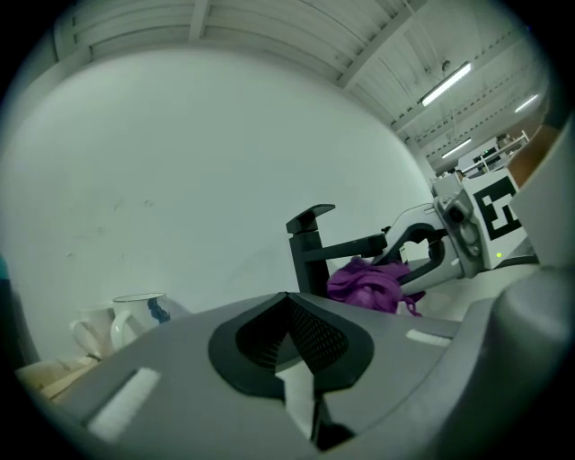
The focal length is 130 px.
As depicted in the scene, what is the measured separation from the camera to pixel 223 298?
0.198m

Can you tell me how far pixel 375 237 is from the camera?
5.17 inches

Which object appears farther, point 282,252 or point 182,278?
point 282,252

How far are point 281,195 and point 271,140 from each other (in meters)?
0.180

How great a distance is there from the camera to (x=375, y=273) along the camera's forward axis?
0.405ft

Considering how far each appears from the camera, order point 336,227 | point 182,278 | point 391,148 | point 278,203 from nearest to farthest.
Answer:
1. point 182,278
2. point 278,203
3. point 336,227
4. point 391,148

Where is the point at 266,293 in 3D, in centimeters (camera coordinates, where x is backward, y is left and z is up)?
(-22.9, 3.9, -11.9)

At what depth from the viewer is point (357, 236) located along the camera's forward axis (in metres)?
0.363

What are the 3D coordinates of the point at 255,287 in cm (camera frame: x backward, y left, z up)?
(-22.6, 5.8, -10.5)

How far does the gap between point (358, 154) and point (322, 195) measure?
1.215 ft

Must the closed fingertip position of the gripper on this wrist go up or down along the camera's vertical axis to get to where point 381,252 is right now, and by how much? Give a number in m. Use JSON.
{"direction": "up", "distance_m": 0.025}

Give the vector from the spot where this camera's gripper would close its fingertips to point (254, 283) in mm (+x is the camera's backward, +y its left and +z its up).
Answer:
(-117, 67, -46)

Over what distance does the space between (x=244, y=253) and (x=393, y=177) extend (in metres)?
0.851

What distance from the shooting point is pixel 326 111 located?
54.8 cm

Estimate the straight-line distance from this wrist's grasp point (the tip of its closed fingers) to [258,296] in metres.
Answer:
0.146

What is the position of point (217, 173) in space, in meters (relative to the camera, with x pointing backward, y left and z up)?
(-0.254, 0.147, 0.113)

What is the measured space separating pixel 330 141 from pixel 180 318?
0.650 meters

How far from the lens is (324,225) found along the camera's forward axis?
32.6cm

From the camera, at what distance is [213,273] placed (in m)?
0.203

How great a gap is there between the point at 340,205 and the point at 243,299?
0.337 metres

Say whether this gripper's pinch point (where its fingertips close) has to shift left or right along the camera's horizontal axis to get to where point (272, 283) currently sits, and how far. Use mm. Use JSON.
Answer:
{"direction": "left", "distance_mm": 37}

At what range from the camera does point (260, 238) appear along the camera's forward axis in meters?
0.254

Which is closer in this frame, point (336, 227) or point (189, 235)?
point (189, 235)

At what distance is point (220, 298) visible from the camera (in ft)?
0.643

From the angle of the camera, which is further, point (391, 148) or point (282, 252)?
point (391, 148)

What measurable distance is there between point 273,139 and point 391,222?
53.2cm

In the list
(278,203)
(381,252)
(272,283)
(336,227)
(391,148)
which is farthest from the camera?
(391,148)
